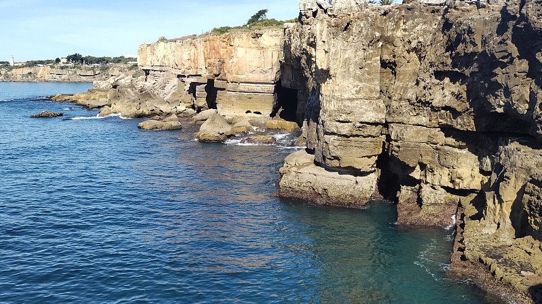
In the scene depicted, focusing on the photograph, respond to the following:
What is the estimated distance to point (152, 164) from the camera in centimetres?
4390

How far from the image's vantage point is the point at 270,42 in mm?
68492

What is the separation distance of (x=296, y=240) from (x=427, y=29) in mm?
14896

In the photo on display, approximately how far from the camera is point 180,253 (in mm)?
24363

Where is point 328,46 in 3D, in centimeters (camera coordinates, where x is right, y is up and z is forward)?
(349, 648, 3130)

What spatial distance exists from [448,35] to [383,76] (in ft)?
14.4

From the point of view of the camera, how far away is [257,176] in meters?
39.3

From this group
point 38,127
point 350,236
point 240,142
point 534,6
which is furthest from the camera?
point 38,127

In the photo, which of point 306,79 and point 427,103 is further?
point 306,79

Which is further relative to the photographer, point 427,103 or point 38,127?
point 38,127

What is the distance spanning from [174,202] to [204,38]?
1984 inches

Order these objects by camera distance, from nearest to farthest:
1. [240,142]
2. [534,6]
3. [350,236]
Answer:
1. [534,6]
2. [350,236]
3. [240,142]

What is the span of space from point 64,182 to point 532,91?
3088 centimetres

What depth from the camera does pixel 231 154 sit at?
158 feet

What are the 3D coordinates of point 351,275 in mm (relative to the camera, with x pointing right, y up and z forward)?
(3406, -5296, 22265)

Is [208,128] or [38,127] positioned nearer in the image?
[208,128]

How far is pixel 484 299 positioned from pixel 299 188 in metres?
14.7

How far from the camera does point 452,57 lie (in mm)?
28897

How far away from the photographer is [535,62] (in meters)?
23.0

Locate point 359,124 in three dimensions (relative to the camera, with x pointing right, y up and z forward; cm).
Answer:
(525, 167, 3091)

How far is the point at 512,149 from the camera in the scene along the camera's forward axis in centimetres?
2267

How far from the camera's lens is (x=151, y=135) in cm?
5956

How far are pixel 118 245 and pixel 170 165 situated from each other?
18725 millimetres
